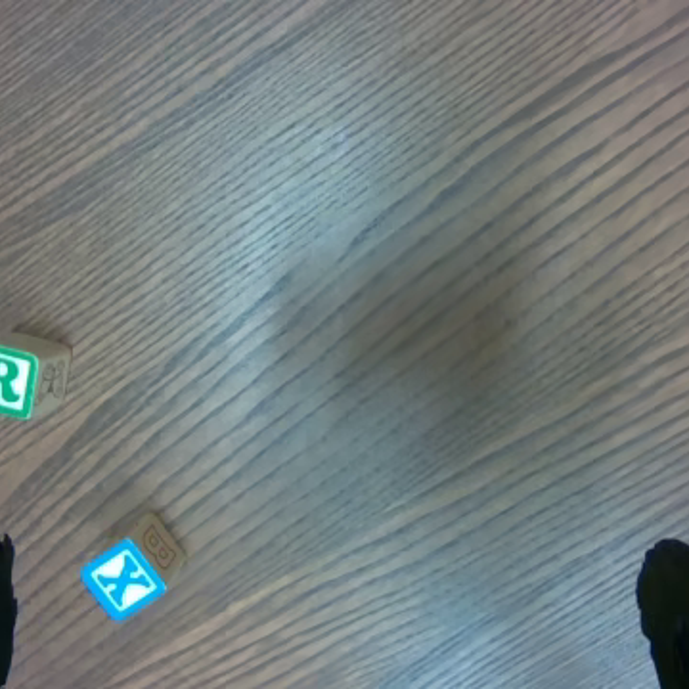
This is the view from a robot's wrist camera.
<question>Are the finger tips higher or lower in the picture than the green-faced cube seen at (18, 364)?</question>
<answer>lower</answer>
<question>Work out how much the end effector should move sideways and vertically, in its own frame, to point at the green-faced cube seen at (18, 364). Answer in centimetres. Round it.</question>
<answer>left by 14 centimetres / down by 5 centimetres</answer>
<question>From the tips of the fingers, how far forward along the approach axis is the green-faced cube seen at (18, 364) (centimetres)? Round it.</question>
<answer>17 centimetres</answer>
